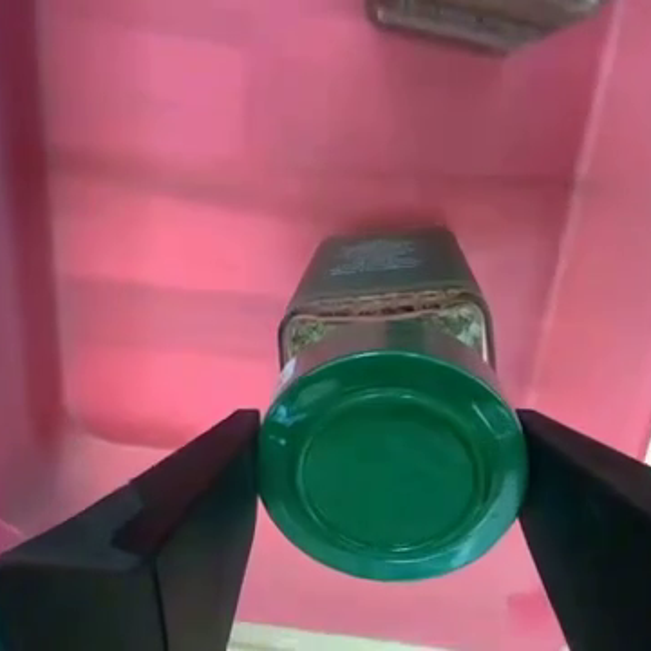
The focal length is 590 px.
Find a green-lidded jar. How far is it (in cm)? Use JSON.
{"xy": [393, 462], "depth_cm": 9.1}
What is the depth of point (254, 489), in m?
0.096
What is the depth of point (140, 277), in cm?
20.0
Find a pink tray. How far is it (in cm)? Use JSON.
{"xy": [116, 150], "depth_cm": 18.5}
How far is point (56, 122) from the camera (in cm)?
18.3
